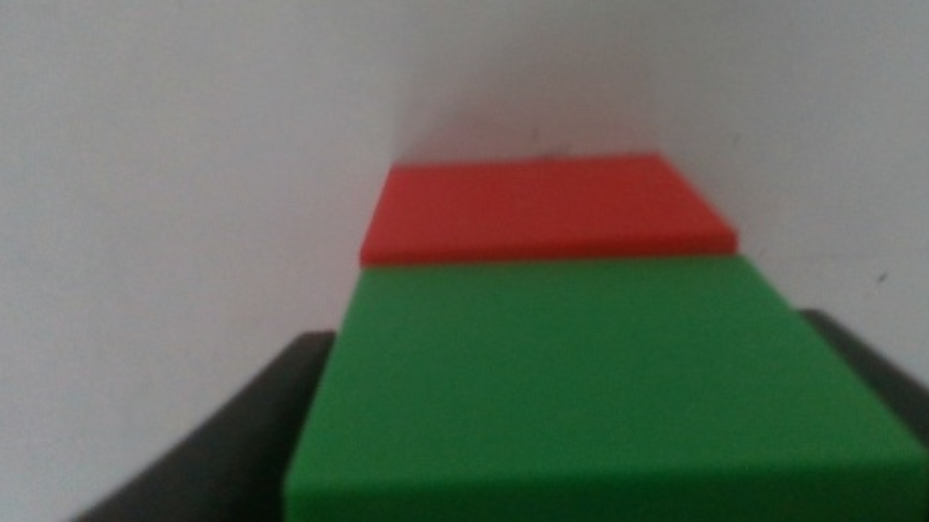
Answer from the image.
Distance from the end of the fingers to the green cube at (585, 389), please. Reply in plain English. Measured at the fingertips, my distance to the green cube at (585, 389) is 3.0 cm.
